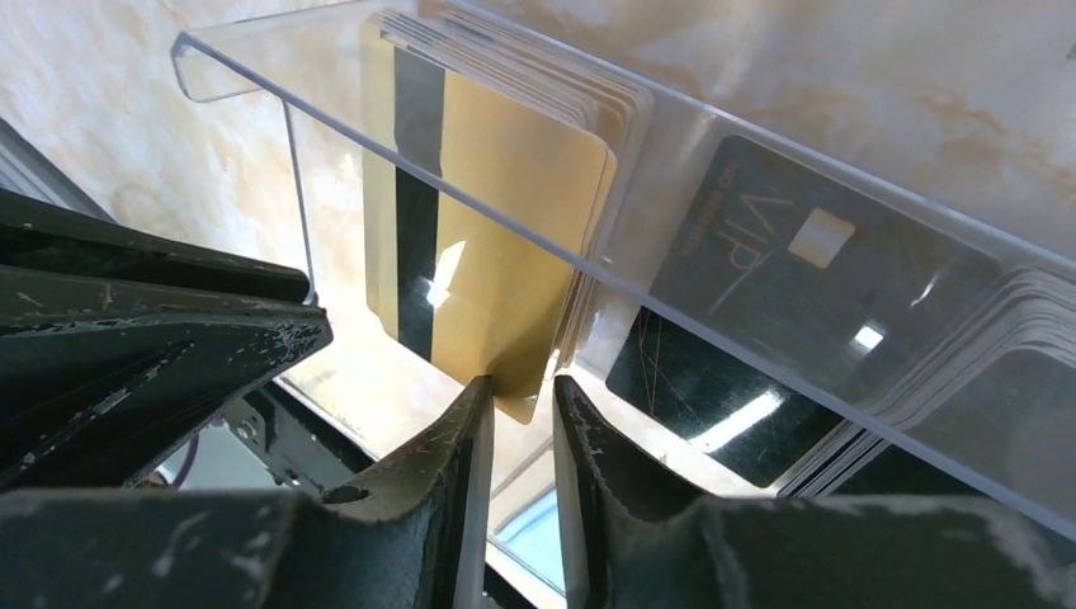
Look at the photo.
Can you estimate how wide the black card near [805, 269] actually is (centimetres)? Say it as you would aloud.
five centimetres
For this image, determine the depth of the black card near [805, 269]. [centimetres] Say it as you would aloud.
eleven centimetres
